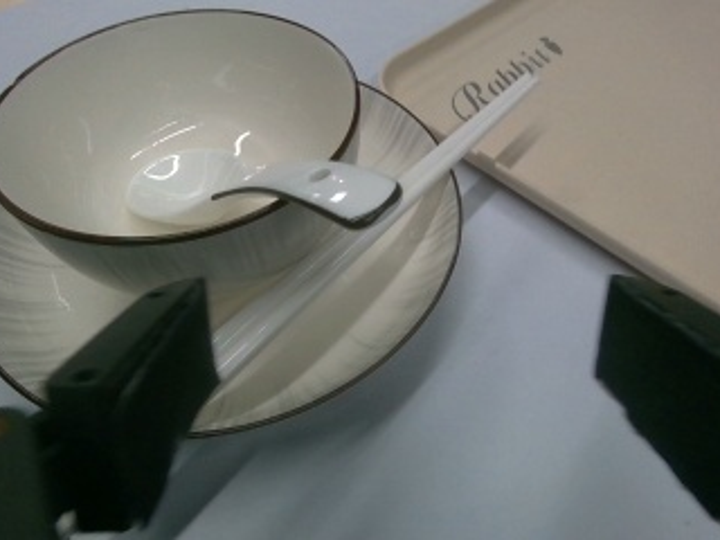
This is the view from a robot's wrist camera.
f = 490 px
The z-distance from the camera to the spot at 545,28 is 31.0 cm.
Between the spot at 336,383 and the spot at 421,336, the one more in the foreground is the spot at 336,383.
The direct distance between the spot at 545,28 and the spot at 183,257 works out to 28.7 cm.
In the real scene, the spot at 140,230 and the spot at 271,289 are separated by 6.0 cm, point to point.
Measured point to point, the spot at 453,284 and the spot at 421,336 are 2.8 cm apart.
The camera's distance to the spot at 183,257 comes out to 13.1 cm.
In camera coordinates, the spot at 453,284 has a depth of 20.3 cm.
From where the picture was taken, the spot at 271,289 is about 16.1 cm away.
